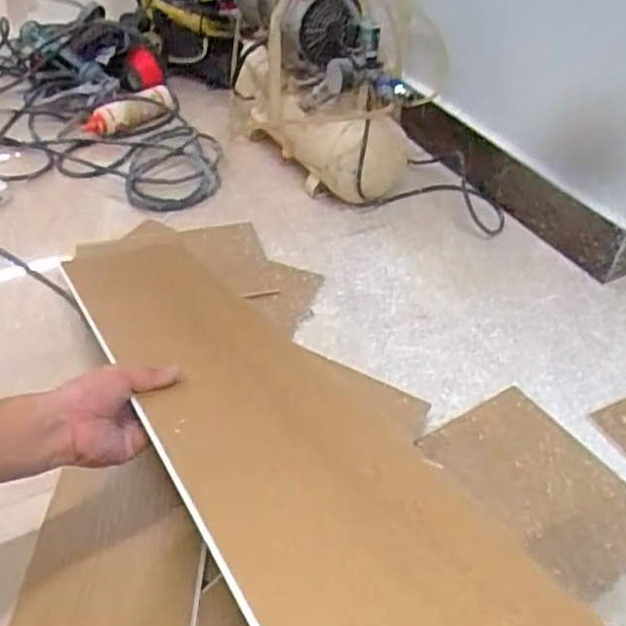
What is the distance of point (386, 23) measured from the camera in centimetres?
122.2

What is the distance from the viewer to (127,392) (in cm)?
61.9

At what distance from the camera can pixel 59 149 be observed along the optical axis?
1293mm

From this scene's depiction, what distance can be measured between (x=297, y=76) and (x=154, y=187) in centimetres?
34.8

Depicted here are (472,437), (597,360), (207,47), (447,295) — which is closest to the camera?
(472,437)

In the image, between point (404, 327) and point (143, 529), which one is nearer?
point (143, 529)

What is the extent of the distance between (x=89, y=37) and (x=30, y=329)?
0.792 meters

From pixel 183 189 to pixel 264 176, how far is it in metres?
0.169

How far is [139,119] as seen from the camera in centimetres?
140.0

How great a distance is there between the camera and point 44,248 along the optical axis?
1.057 m

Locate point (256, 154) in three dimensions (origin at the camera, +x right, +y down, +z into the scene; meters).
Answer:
(-0.116, -0.325, 1.353)

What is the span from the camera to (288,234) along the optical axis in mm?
1199

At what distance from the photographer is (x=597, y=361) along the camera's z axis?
98.7 centimetres

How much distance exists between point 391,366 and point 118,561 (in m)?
0.438

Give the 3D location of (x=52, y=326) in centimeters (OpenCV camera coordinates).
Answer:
(-40.5, 2.1, 102.8)

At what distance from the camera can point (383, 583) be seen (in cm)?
42.6

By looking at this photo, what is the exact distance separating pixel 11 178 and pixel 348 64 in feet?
2.223

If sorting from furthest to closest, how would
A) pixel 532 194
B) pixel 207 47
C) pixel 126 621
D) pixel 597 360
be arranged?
pixel 207 47
pixel 532 194
pixel 597 360
pixel 126 621

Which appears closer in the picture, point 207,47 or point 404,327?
point 404,327

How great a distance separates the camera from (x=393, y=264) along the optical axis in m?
1.122

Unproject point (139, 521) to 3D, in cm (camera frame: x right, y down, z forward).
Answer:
(-18.3, 21.9, 70.9)

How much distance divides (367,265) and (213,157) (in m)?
0.495

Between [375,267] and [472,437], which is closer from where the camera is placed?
[472,437]
